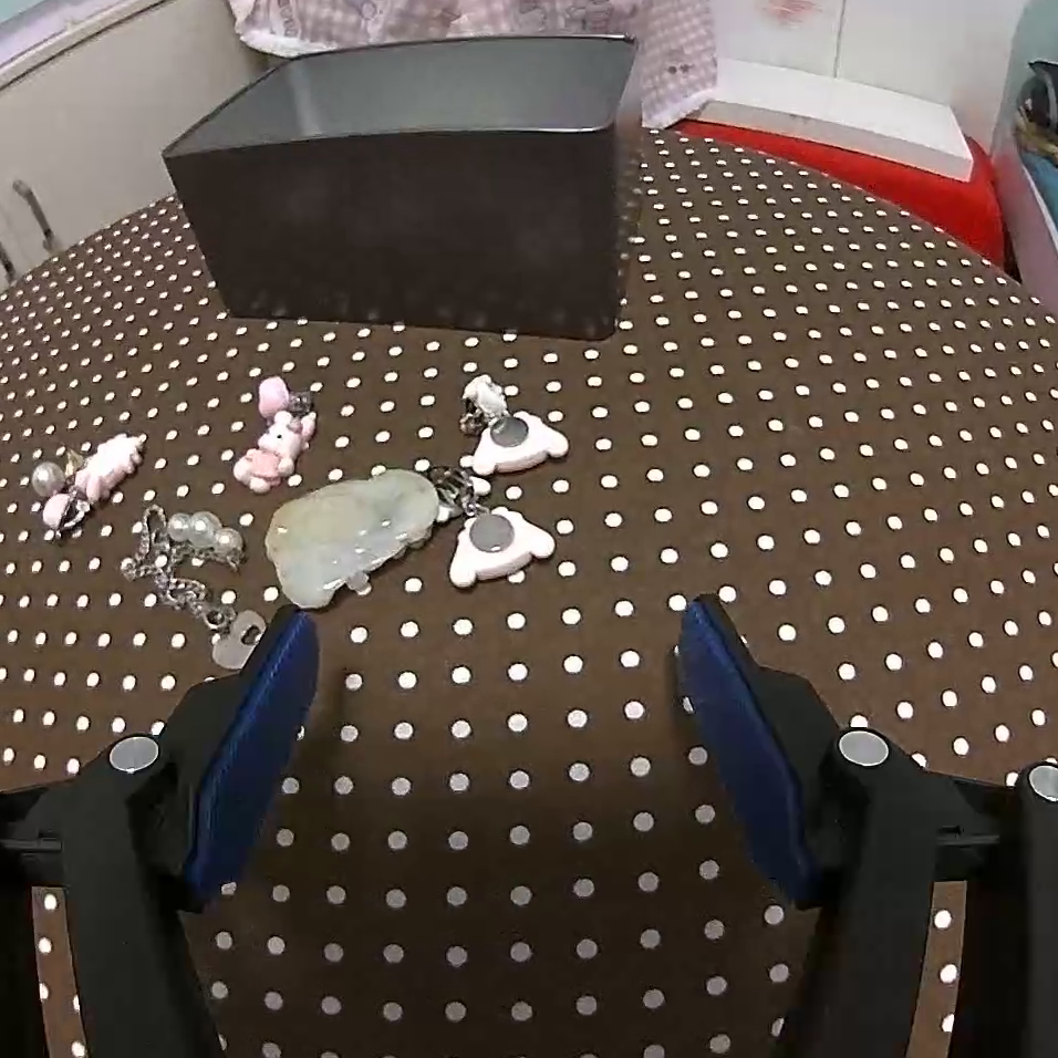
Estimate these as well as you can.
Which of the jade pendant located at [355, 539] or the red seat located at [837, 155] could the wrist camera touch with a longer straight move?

the red seat

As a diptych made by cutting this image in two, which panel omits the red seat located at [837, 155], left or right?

left

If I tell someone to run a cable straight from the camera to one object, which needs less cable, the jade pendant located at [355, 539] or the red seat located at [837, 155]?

the jade pendant

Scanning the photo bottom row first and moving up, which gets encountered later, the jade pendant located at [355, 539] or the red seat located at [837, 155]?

the red seat

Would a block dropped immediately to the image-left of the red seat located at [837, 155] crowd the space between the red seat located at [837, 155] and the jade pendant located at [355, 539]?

yes

